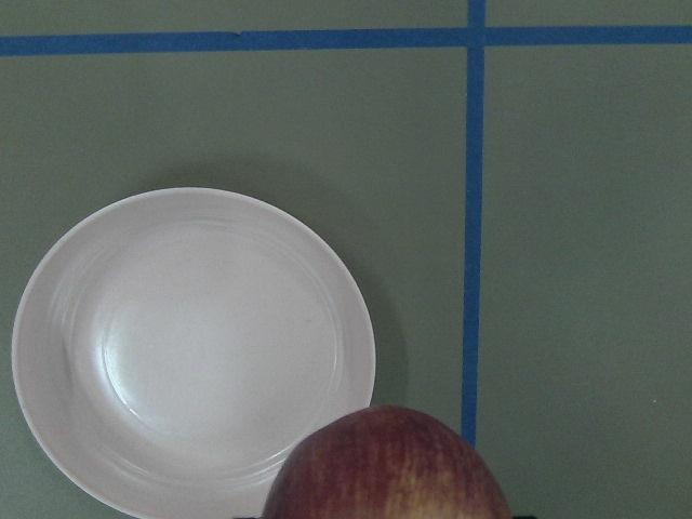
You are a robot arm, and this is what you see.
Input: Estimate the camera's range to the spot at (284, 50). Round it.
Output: 0.28 m
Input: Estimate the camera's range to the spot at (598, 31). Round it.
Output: 0.29 m
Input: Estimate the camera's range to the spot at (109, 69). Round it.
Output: 0.28 m
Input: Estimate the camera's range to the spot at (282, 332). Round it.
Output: 0.31 m
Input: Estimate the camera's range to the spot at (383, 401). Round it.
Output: 0.33 m
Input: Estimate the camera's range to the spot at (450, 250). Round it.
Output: 0.31 m
